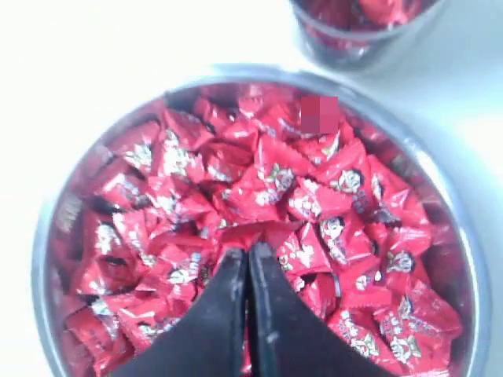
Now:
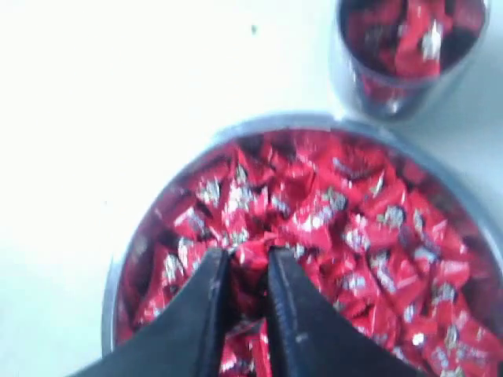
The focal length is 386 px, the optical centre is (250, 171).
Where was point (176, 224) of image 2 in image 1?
[105, 190]
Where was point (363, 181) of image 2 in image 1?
[315, 142]
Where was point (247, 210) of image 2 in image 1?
[184, 175]
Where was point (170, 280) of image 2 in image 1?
[106, 251]
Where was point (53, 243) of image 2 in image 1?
out of view
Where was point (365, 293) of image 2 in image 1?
[314, 263]
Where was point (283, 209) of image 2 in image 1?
[222, 179]
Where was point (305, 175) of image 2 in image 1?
[249, 135]
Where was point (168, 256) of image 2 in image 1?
[101, 226]
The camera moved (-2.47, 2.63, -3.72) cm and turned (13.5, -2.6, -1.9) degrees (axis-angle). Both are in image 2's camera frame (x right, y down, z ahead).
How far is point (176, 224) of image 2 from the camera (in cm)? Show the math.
Match in image 1: (105, 190)
Lens distortion: small
Without the rotation = (105, 190) rotated by (-13.5, 2.6, 1.9) degrees = (117, 278)
Shift in x = 117 - 176 = -59 px
Pixels from centre = 117 - 250 = -133 px
Depth = (focal length * move right - pixels from centre * move ahead) / shift = (386 * (-2.47) - (-133) * (-3.72)) / (-59) = (-953.42 - 494.76) / (-59) = -1448.18 / (-59) = 24.5 cm
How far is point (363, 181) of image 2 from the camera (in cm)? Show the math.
Match in image 1: (315, 142)
Lens distortion: small
Without the rotation = (315, 142) rotated by (-13.5, 2.6, 1.9) degrees = (333, 236)
Shift in y = 236 - 181 = 55 px
Pixels from centre = 236 - 171 = 65 px
Depth = (focal length * move down - pixels from centre * move ahead) / shift = (386 * 2.63 - 65 * (-3.72)) / 55 = (1015.18 - (-241.8)) / 55 = 1256.98 / 55 = 22.9 cm
